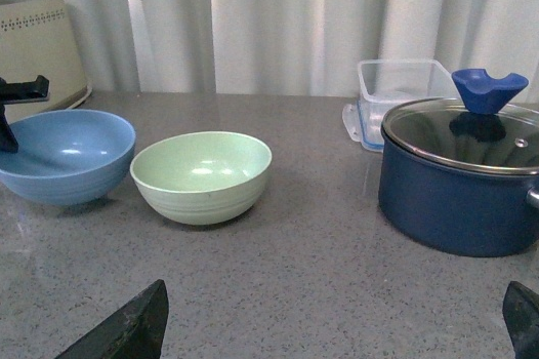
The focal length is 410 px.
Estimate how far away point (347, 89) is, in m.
0.75
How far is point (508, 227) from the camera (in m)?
0.33
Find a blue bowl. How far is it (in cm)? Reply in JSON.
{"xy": [76, 153], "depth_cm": 46.3}
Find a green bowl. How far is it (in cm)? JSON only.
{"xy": [202, 178], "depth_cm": 45.0}
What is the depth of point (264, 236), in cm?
38.1
